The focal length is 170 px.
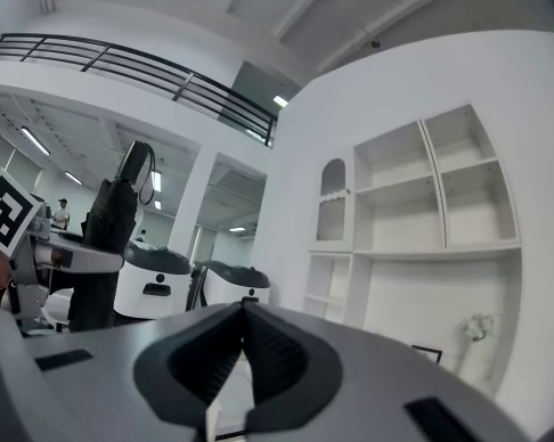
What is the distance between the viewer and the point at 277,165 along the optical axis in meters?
2.25

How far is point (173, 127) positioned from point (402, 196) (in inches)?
89.21

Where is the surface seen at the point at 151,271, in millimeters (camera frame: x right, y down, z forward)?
(-703, 298, 791)

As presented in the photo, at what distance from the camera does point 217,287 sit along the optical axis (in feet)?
3.71

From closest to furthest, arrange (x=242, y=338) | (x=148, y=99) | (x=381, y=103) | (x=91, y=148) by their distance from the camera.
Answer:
(x=242, y=338), (x=381, y=103), (x=148, y=99), (x=91, y=148)

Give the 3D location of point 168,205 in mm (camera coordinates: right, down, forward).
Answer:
(-3549, -503, 4895)

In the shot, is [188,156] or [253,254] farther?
[188,156]

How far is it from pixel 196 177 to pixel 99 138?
8.499ft

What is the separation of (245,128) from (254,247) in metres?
1.89

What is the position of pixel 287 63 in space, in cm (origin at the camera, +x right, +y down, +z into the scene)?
(41.7, -383.4, 332.8)

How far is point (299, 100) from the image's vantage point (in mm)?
2330

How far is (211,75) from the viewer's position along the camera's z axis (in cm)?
233.3

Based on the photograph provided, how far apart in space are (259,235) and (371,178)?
140.3 cm

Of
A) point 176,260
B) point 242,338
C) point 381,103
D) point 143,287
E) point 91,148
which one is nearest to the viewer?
point 242,338

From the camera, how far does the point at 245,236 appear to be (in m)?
7.20

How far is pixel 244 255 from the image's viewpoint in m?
7.18

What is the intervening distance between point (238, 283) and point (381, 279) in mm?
901

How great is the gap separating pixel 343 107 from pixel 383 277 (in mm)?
1538

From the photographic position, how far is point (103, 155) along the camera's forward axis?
99.49 inches

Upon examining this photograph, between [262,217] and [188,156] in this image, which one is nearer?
[262,217]

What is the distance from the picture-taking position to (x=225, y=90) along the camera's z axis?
2330mm

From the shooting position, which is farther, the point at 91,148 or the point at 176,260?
the point at 91,148

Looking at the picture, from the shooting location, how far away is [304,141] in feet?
6.16
